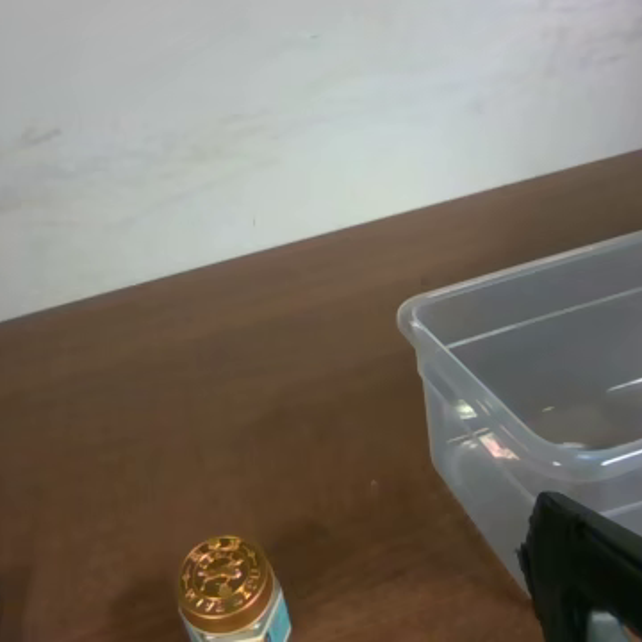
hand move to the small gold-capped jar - 0.7 centimetres to the left, 11.8 centimetres down, 7.7 centimetres forward
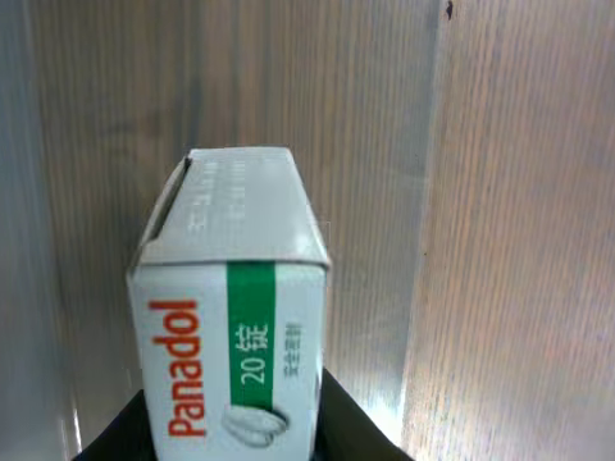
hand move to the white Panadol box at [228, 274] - 0.1 centimetres to the left, 4.4 centimetres up, 2.6 centimetres back
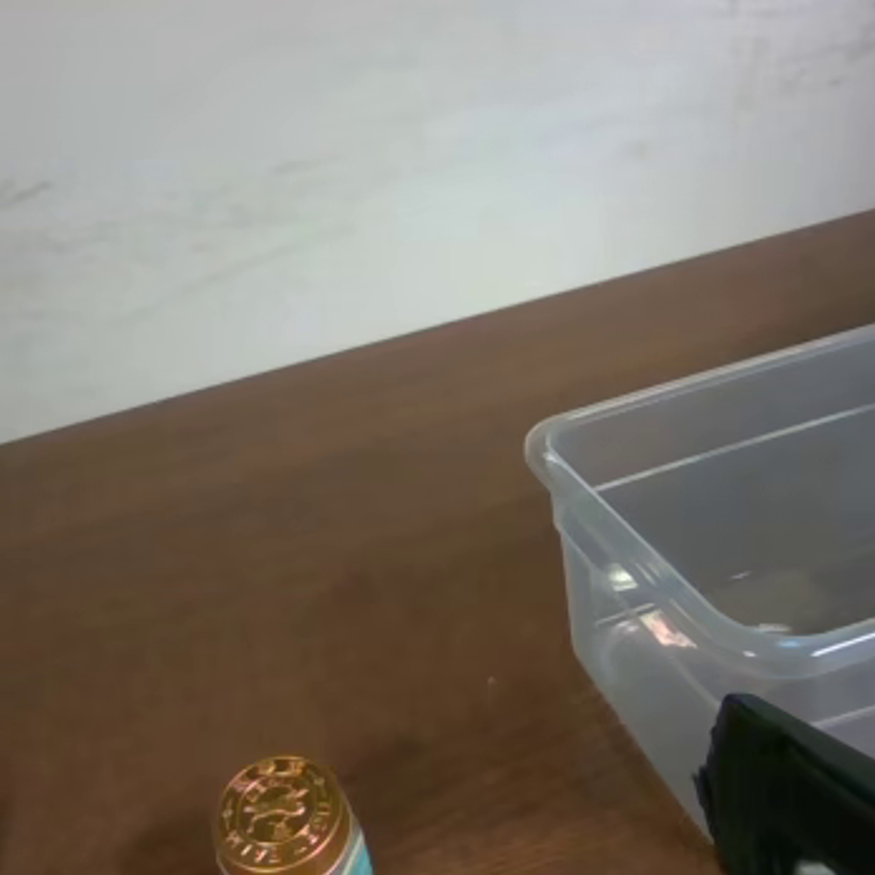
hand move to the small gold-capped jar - 0.7 centimetres to the left, 11.8 centimetres down, 7.7 centimetres forward
